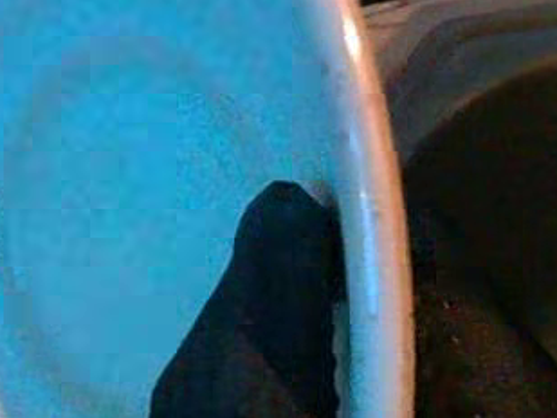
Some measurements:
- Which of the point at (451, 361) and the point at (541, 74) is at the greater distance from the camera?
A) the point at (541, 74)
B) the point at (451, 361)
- A)
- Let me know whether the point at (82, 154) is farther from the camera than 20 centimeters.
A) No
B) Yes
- A)
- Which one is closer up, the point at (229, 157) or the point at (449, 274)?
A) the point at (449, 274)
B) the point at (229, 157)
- A)
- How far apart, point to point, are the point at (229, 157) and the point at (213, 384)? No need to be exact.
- 5 centimeters
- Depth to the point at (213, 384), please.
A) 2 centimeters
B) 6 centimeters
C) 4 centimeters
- B)
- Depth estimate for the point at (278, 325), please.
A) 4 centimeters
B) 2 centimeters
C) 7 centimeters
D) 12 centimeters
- C)
